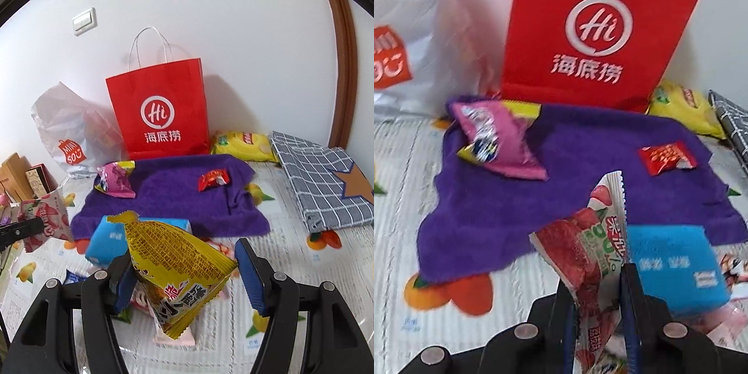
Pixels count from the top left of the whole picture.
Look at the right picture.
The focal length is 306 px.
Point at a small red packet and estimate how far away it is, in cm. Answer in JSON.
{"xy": [665, 158], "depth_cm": 41.4}
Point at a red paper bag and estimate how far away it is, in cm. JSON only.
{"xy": [597, 19], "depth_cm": 33.8}
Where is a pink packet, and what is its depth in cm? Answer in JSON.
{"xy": [499, 142], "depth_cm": 30.0}
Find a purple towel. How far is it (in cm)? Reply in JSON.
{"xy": [573, 193], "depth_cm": 35.2}
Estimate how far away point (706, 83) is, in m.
0.596
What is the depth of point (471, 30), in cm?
34.4
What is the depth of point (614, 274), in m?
0.114
